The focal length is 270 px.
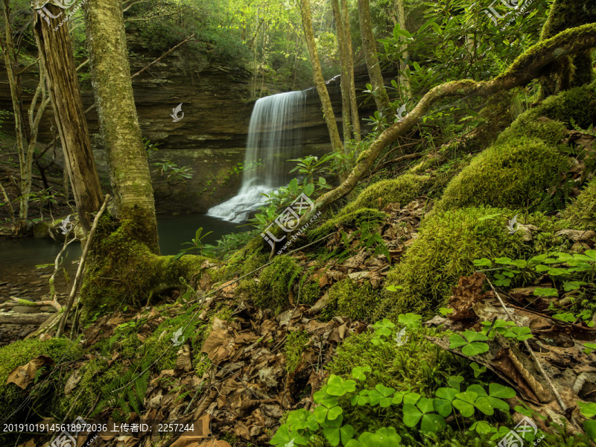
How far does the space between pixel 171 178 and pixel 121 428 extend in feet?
12.3

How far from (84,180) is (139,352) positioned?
2.43 m

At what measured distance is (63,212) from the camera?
1453cm

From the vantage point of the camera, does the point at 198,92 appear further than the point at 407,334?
Yes

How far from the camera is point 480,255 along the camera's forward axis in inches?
57.8

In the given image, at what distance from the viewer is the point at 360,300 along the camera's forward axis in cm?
174

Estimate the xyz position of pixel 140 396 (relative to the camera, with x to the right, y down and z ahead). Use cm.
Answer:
(-114, 125, 192)

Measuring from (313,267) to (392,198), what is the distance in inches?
53.4

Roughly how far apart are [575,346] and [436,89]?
2.59 m

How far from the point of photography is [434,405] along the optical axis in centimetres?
88

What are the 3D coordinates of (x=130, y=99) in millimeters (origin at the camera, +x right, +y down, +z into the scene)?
(-2157, -1588, 3406)

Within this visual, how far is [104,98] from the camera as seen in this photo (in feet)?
10.7

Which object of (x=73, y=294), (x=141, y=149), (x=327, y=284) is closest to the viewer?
(x=327, y=284)

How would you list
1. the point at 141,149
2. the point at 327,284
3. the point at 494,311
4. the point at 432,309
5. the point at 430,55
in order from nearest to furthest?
the point at 494,311 → the point at 432,309 → the point at 327,284 → the point at 141,149 → the point at 430,55

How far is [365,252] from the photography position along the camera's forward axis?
86.8 inches

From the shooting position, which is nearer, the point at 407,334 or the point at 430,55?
the point at 407,334

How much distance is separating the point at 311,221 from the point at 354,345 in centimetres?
177

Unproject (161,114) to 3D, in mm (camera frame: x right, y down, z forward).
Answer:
(-8594, -6837, 16719)

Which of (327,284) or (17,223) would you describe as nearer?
(327,284)

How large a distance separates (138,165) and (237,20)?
64.7ft

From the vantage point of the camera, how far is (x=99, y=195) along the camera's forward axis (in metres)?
3.54

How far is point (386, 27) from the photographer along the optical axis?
14.5 metres

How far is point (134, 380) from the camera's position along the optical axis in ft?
6.74
